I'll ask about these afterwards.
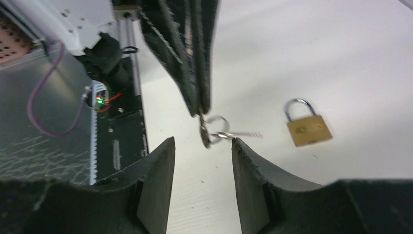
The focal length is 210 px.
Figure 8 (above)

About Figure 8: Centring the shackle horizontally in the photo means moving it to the left.
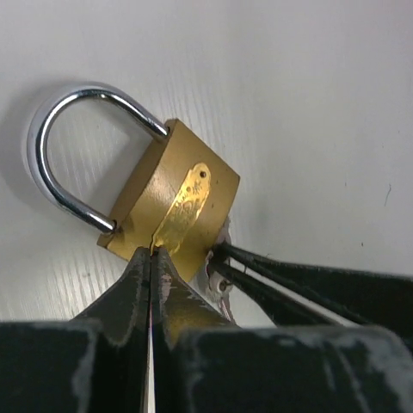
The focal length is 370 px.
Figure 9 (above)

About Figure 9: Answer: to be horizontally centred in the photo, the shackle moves right.
